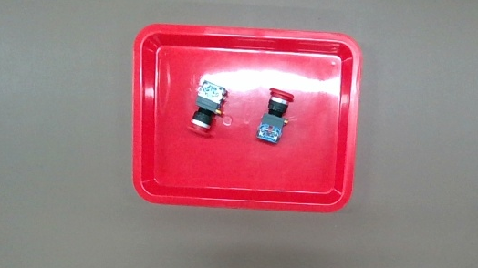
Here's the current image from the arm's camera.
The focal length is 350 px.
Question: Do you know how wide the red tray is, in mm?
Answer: 328

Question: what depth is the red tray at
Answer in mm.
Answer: 554

